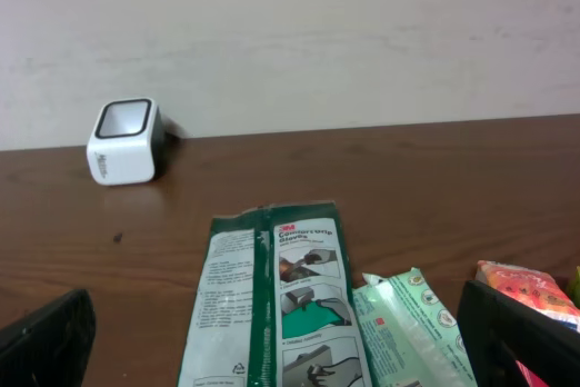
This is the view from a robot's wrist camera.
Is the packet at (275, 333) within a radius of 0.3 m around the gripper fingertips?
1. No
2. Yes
2.
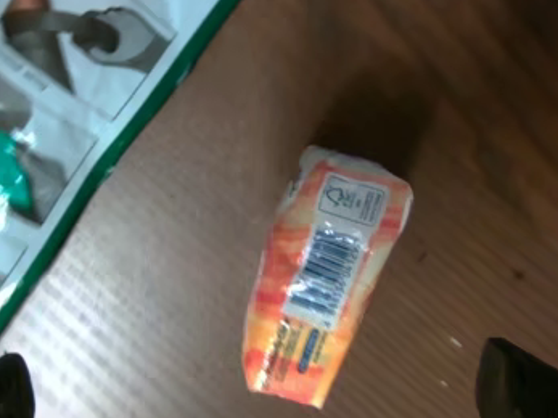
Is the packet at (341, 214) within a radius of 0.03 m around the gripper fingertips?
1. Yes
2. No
2.
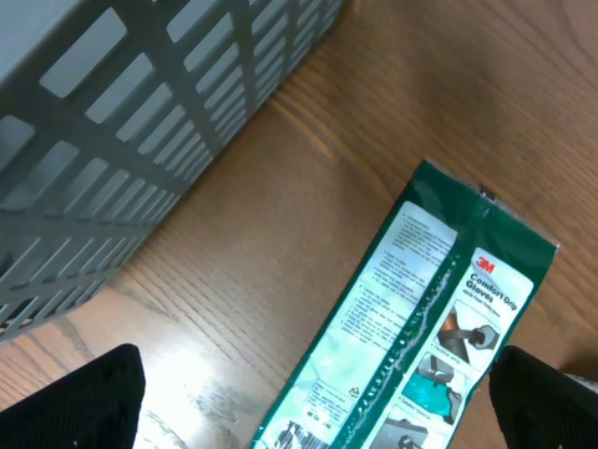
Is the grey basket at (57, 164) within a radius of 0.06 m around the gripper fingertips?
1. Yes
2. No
2.
